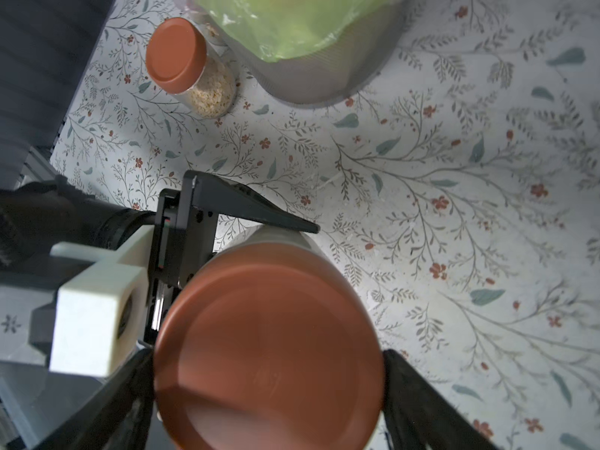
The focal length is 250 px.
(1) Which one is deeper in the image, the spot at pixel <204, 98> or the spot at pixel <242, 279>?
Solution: the spot at pixel <204, 98>
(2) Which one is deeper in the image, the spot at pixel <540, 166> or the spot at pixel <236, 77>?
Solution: the spot at pixel <236, 77>
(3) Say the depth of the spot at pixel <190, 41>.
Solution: 291 millimetres
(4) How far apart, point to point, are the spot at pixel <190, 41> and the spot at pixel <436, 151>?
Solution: 326 millimetres
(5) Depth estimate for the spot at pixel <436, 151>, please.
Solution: 329 millimetres
